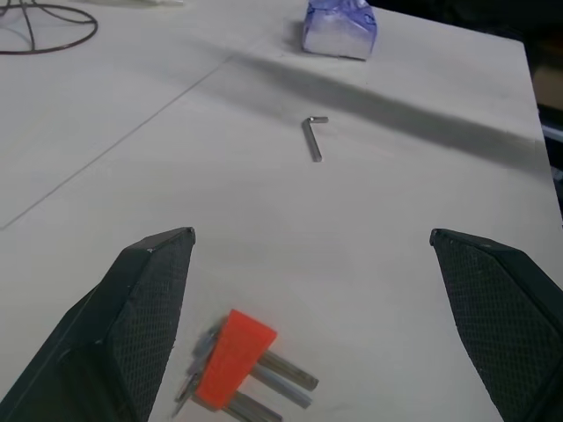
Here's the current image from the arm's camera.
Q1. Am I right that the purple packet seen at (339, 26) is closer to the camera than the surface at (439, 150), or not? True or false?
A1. false

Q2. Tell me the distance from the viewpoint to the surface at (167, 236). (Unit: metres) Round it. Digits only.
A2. 0.09

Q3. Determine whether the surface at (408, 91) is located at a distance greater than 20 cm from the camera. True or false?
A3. true

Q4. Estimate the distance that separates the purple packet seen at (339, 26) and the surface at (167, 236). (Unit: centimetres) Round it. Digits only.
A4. 44

